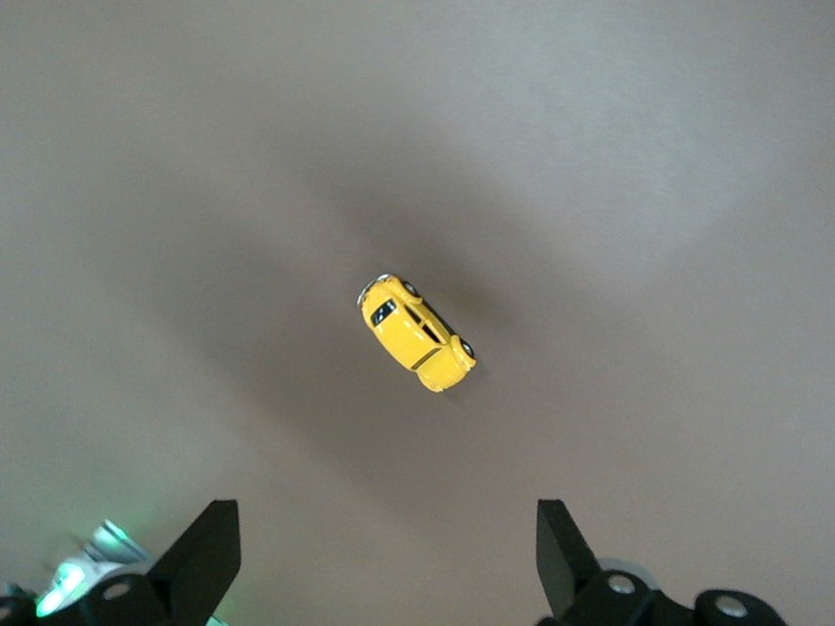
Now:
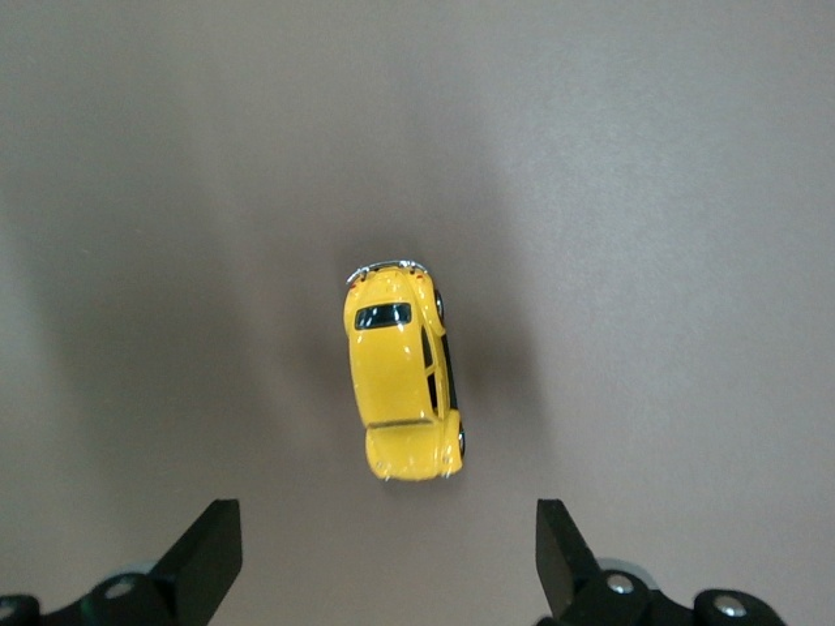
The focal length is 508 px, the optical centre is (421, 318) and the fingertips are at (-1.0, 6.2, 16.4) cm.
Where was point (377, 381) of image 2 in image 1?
[401, 345]
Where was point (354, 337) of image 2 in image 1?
[377, 330]
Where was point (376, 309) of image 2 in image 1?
[380, 309]
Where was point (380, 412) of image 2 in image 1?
[412, 359]
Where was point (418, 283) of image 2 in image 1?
[391, 285]
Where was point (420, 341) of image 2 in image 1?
[408, 313]
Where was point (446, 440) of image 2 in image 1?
[456, 353]
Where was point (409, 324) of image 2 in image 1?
[397, 308]
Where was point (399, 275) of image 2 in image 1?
[380, 286]
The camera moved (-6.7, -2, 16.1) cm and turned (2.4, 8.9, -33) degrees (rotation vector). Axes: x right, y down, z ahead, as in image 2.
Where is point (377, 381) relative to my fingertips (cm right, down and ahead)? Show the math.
In image 1: (401, 345)
Lens distortion: small
Without the rotation = (401, 345) rotated by (-2.4, -8.9, 33) degrees = (307, 328)
Shift in x = 307 - 377 = -70 px
Pixels from centre = 307 - 421 = -114 px
Depth = (focal length * move right - pixels from centre * move ahead) / shift = (508 * (-6.7) - (-114) * 16.1) / (-70) = (-3403.6 - (-1835.4)) / (-70) = -1568.2 / (-70) = 22.4 cm
Right of the camera = (x - centre x) * depth / focal length = (377 - 421) * 22.4 / 508 = -1.9 cm
Down from the camera = (y - centre y) * depth / focal length = (381 - 318) * 22.4 / 508 = 2.8 cm
Offset = (right, down, depth) - fingertips = (-1.9, 2.8, 22.4) - (-1.0, 6.2, 16.4) = (-0.9, -3.4, 6.0) cm
Between the fingers? no
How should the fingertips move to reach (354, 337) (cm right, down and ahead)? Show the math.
In image 1: (377, 330)
Lens distortion: small
Without the rotation = (377, 330) rotated by (-2.4, -8.9, 33) degrees = (295, 302)
Shift in x = 295 - 354 = -59 px
Pixels from centre = 295 - 421 = -126 px
Depth = (focal length * move right - pixels from centre * move ahead) / shift = (508 * (-6.7) - (-126) * 16.1) / (-59) = (-3403.6 - (-2028.6)) / (-59) = -1375 / (-59) = 23.3 cm
Right of the camera = (x - centre x) * depth / focal length = (354 - 421) * 23.3 / 508 = -3.1 cm
Down from the camera = (y - centre y) * depth / focal length = (337 - 318) * 23.3 / 508 = 0.9 cm
Offset = (right, down, depth) - fingertips = (-3.1, 0.9, 23.3) - (-1.0, 6.2, 16.4) = (-2.1, -5.3, 6.9) cm
Between the fingers? no
